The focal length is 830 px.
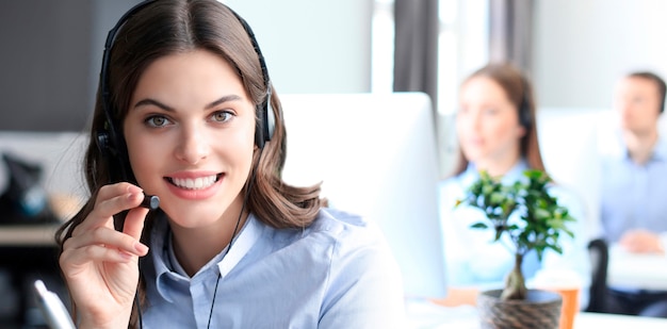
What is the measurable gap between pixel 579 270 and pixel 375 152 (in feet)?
3.58

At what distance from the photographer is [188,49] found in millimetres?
1123

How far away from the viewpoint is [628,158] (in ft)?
12.2

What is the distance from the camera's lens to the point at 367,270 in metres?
1.17

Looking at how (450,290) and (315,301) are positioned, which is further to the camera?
(450,290)

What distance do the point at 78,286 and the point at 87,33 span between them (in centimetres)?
336

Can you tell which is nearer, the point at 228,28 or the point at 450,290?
the point at 228,28

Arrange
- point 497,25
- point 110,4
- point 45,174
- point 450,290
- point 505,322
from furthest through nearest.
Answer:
point 497,25 → point 110,4 → point 45,174 → point 450,290 → point 505,322

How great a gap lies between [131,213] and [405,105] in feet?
1.76

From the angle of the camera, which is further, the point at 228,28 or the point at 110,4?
the point at 110,4

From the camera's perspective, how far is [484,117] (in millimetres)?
2715

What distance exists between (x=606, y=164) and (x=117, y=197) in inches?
123

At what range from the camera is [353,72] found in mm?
2561

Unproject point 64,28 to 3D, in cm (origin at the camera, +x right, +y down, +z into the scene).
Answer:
(-136, -69, 420)

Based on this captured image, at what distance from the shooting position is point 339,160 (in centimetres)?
138

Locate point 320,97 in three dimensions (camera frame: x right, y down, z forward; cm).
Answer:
(-2, -11, 139)

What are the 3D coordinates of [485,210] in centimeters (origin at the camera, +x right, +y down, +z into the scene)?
(26, 8, 145)

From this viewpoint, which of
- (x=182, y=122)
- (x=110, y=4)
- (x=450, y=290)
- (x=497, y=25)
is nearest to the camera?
(x=182, y=122)

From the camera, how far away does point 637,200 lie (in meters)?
3.79

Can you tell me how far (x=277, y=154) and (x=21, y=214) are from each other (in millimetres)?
2425

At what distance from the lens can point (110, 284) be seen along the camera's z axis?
1162mm

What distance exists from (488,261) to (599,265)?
698mm

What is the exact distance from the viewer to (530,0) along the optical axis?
556 centimetres
